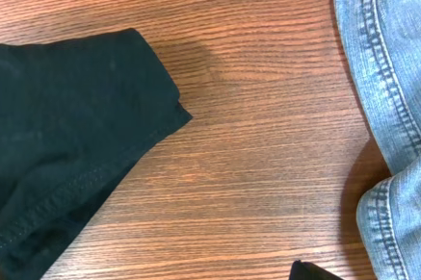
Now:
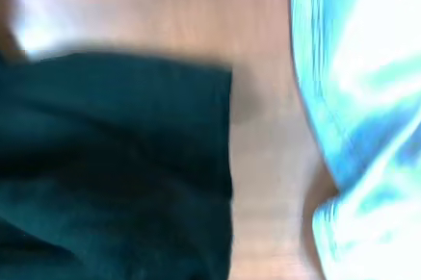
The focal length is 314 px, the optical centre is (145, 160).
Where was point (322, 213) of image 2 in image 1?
[372, 197]
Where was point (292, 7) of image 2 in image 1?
out of view
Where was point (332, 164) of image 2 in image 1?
[381, 135]
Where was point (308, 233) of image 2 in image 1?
[349, 228]
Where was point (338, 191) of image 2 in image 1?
[387, 171]
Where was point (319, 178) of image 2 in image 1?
[363, 154]
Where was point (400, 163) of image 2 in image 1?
out of view
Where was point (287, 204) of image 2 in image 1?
[323, 190]
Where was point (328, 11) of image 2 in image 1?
out of view
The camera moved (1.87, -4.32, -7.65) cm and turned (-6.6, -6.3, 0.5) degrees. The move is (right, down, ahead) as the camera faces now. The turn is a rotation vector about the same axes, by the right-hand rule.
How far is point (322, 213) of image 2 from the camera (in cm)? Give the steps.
In image 1: (372, 197)
Lens distortion: small
Without the rotation = (372, 197) rotated by (6.6, 6.3, -0.5) degrees = (428, 160)
Shift in x = 428 - 322 = 106 px
Pixels from centre = 428 - 145 = 283 px
Depth = (focal length * move right - pixels from centre * move ahead) / shift = (314 * 1.87 - 283 * (-7.65)) / 106 = (587.18 - (-2164.95)) / 106 = 2752.13 / 106 = 26.0 cm
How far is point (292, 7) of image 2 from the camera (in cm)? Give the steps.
In image 1: out of view, so can't triangulate
Estimated depth: about 22.7 cm
